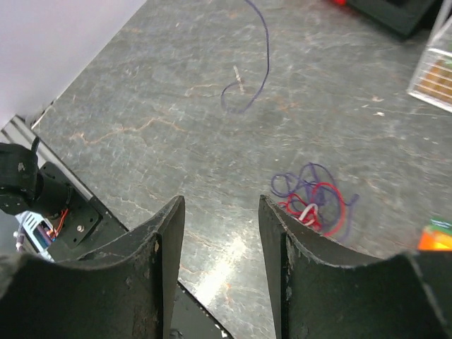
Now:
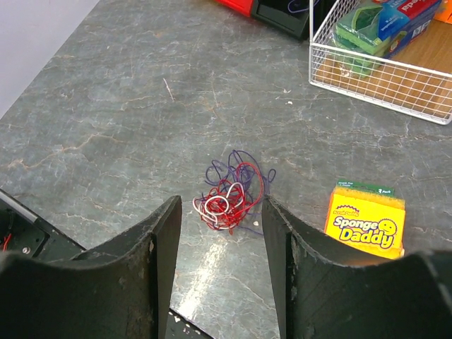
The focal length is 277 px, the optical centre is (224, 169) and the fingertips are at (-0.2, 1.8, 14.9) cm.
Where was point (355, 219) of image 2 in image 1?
out of view
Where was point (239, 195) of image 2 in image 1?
[311, 215]
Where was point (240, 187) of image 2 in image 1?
[315, 208]
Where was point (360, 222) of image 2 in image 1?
out of view
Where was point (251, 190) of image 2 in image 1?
[321, 209]
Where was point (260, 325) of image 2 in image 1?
out of view
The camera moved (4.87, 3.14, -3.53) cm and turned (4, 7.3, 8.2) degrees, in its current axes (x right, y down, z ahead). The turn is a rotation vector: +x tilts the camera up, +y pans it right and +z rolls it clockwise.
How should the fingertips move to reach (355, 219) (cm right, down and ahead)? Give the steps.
Match in image 1: out of view, so can't triangulate
Estimated depth ≈ 28.5 cm
Right of the camera = (x - centre x) * depth / focal length = (355 - 224) * 28.5 / 277 = 13.5 cm
Down from the camera = (y - centre y) * depth / focal length = (219 - 169) * 28.5 / 277 = 5.1 cm
From the fingertips = (right, down, depth) - fingertips = (13.5, 5.1, 28.5) - (-0.2, 1.8, 14.9) = (13.7, 3.3, 13.6) cm
Between the fingers? no
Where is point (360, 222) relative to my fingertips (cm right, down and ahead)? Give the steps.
Match in image 1: out of view, so can't triangulate
Estimated depth ≈ 28.2 cm
Right of the camera ≈ 14.0 cm
Down from the camera ≈ 5.4 cm
From the fingertips = (right, down, depth) - fingertips = (14.0, 5.4, 28.2) - (-0.2, 1.8, 14.9) = (14.2, 3.6, 13.3) cm
Between the fingers? no
